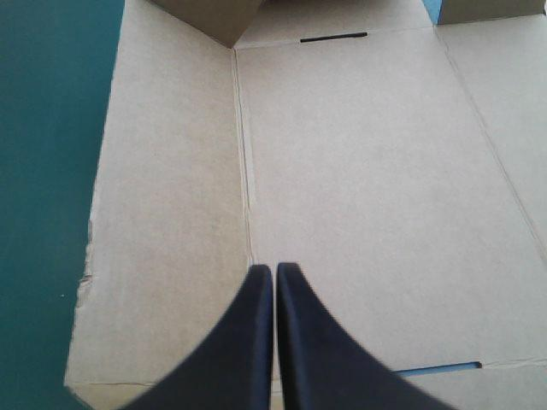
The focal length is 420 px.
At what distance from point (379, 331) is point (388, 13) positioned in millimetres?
290

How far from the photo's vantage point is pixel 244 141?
1.056 ft

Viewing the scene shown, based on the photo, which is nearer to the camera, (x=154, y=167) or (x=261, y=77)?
(x=154, y=167)

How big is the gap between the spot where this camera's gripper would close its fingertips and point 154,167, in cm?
15.8

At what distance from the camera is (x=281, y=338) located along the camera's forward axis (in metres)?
0.096

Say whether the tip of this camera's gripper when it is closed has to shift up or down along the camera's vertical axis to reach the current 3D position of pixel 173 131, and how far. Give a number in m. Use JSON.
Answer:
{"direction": "up", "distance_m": 0.066}

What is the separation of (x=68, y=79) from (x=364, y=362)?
370 mm

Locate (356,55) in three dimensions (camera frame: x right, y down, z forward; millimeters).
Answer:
(75, -112, 367)

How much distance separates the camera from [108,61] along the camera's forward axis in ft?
1.236

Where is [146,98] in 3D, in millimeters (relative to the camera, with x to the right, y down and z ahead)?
(-82, -57, 281)

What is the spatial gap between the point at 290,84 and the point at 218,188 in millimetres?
120

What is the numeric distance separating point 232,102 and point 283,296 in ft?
0.895

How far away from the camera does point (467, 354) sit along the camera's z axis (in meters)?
0.237

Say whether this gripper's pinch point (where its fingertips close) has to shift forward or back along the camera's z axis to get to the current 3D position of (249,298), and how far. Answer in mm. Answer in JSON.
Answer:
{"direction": "back", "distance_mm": 25}

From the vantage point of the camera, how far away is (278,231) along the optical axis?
0.922 feet

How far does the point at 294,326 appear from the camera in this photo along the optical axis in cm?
8.3

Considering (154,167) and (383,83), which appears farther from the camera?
(383,83)

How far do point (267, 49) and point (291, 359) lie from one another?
33.6 cm

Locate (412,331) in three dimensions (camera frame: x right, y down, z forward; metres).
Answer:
(0.082, 0.085, 0.244)

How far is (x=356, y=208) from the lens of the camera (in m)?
0.287

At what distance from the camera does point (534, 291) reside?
25.4cm

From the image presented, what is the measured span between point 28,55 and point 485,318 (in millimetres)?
417

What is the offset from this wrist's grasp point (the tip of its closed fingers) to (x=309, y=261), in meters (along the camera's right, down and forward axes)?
(0.024, 0.018, 0.149)

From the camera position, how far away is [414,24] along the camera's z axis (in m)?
0.385
